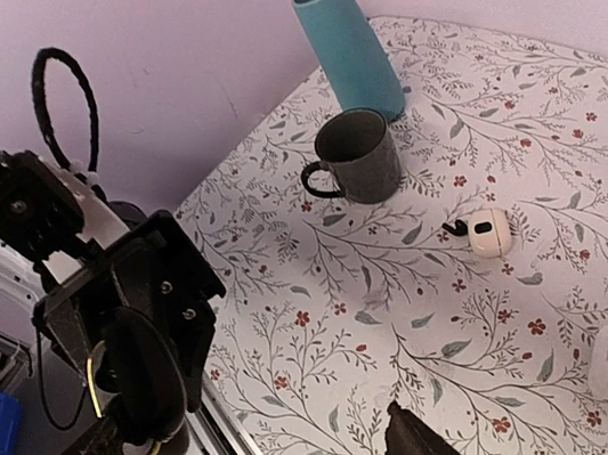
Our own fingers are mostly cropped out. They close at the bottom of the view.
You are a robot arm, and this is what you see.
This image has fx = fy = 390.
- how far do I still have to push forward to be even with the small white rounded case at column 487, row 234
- About 25 centimetres, forward only.
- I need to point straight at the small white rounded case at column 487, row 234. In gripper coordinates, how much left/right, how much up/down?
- Move 24 centimetres to the right and 6 centimetres down.
